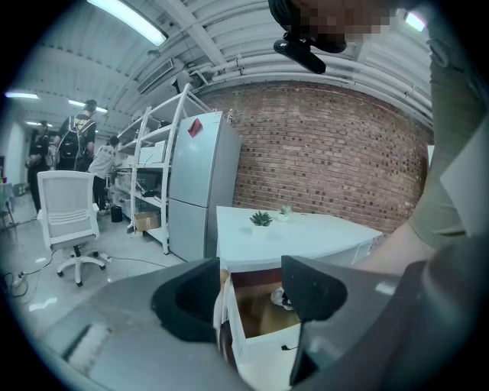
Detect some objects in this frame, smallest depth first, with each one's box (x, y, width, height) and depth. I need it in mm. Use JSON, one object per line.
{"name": "small potted plant", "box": [250, 212, 22, 26], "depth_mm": 355}
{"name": "small potted plant", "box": [278, 205, 14, 16], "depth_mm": 591}
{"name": "silver refrigerator", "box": [168, 112, 73, 149], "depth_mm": 900}
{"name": "cardboard box", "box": [134, 212, 26, 19], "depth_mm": 1124}
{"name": "white box", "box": [138, 141, 28, 23], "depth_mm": 1183}
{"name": "white metal shelf", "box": [118, 84, 93, 170], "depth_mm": 1498}

